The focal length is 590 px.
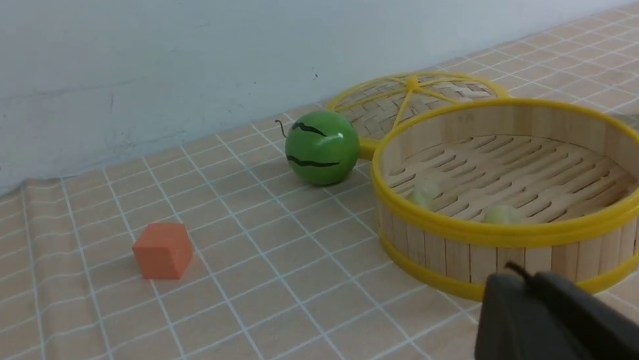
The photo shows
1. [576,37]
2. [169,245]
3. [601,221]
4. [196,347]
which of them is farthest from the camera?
[576,37]

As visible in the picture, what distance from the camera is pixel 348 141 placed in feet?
1.934

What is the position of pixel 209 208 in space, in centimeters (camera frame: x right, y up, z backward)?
(-11.4, -3.0, -60.8)

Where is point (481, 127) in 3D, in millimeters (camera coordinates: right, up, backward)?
(160, 52, -594)

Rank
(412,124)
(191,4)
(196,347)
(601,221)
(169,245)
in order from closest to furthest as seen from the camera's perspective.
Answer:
(601,221) < (196,347) < (169,245) < (412,124) < (191,4)

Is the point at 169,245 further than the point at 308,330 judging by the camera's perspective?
Yes

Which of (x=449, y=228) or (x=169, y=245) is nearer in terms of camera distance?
(x=449, y=228)

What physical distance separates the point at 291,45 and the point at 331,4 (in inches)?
2.86

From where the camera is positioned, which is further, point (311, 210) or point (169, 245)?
point (311, 210)

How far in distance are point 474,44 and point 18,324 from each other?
2.317 feet

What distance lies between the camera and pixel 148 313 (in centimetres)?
47.9

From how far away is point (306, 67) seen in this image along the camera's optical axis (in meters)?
0.792

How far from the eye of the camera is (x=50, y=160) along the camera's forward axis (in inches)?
27.53

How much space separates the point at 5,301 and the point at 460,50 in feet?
2.227

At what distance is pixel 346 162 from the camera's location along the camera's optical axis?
23.33 inches

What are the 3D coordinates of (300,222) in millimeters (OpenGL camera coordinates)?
(-19, -40, -566)

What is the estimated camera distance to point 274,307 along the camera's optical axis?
46.8 centimetres

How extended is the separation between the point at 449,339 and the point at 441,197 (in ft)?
0.415

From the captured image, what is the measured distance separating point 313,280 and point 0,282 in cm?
29.6

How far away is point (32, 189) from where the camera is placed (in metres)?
0.681

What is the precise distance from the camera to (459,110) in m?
0.586

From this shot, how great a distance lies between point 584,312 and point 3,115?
0.692 meters

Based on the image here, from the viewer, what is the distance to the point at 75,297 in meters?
0.506
